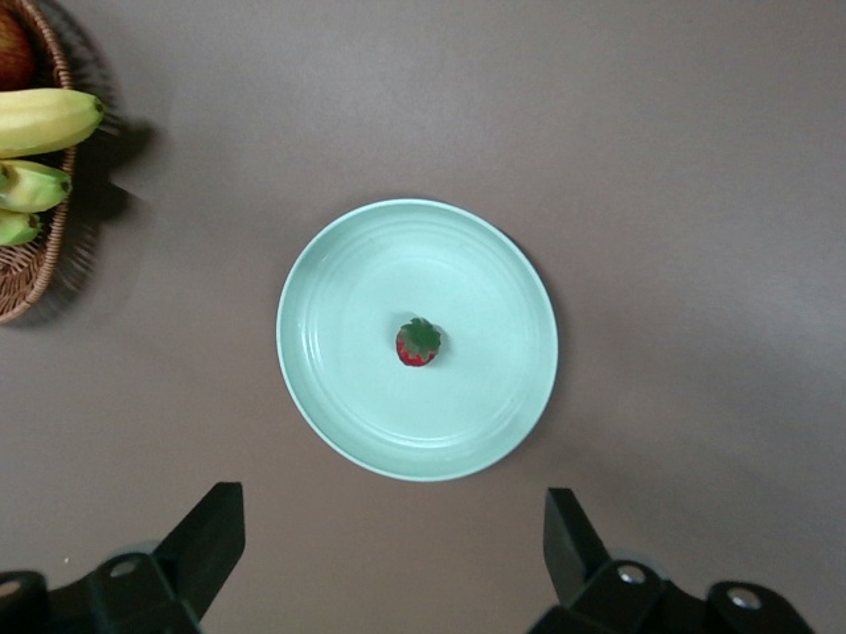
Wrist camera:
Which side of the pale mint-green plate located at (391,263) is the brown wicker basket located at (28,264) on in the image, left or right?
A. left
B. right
A.

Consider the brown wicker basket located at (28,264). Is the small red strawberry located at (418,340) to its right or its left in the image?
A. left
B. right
B.

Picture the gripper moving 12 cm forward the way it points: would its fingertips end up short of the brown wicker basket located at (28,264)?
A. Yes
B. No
A.

